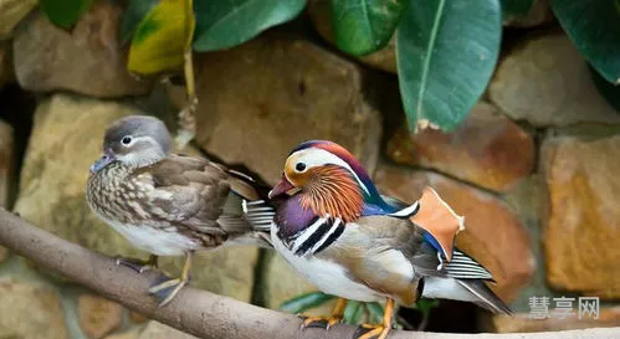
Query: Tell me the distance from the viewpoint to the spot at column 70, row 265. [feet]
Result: ~6.9 ft
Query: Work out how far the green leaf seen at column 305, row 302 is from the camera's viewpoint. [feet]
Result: ~7.4 ft
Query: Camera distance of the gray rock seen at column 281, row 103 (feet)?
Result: ~7.7 ft
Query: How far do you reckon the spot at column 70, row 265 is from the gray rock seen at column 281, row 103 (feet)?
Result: ~1.6 ft
